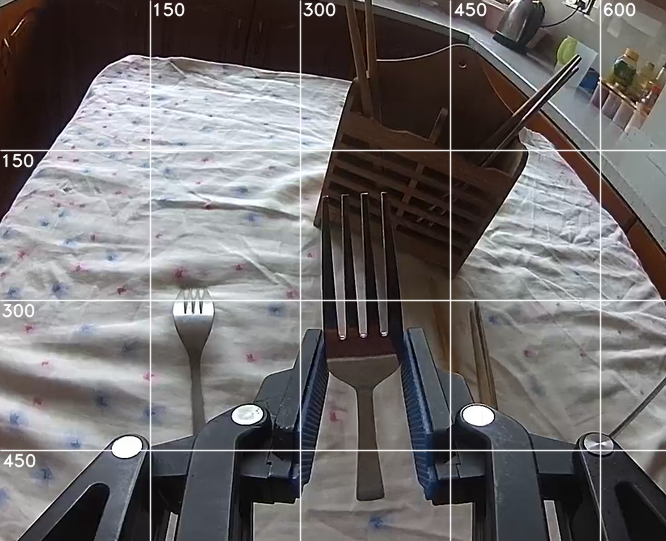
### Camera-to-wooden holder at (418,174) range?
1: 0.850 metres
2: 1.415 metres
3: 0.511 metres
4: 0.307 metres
4

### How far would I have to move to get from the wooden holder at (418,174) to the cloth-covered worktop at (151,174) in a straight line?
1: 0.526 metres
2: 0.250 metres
2

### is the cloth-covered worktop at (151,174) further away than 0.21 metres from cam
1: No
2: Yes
2

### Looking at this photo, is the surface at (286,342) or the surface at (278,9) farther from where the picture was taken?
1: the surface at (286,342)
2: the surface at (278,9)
2

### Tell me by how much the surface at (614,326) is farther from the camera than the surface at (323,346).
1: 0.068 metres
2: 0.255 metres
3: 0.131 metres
2

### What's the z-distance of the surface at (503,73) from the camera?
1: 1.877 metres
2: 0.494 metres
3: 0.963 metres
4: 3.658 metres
3

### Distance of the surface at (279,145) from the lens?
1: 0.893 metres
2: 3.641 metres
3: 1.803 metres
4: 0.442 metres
4

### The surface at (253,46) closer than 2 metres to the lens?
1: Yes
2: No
1

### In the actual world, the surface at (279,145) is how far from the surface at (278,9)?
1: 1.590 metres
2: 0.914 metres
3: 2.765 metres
2

